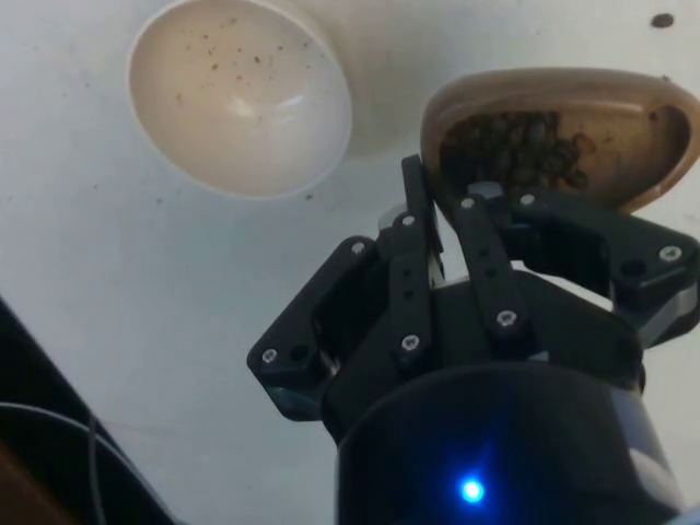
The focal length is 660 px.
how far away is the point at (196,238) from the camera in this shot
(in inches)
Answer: 20
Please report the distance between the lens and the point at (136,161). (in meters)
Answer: 0.45
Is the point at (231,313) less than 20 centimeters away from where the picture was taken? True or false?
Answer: False
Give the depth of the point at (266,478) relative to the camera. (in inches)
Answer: 29
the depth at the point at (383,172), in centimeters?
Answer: 44
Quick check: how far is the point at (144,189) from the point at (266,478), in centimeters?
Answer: 39
